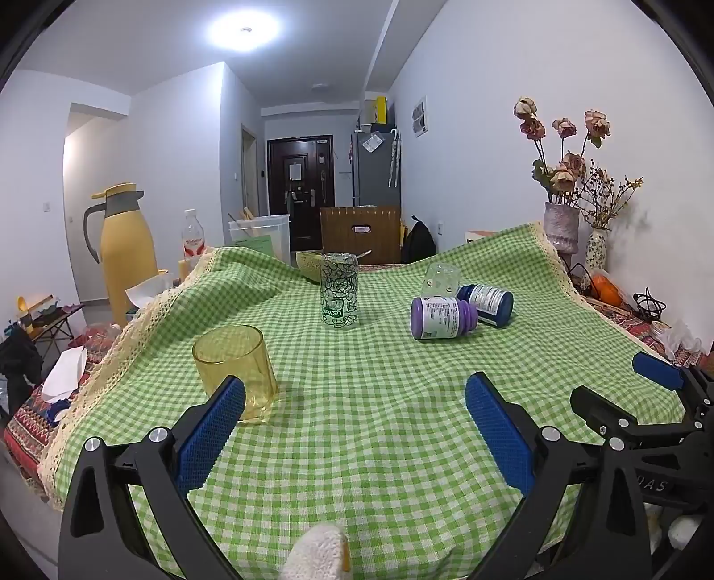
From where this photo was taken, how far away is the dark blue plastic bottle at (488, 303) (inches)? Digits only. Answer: 17
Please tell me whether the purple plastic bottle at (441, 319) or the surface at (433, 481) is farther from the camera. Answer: purple plastic bottle at (441, 319)
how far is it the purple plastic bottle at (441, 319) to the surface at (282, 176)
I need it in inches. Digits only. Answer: 191
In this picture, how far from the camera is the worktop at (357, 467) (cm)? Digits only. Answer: 20
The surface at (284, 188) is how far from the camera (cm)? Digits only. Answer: 454
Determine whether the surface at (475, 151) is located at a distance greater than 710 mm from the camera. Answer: yes
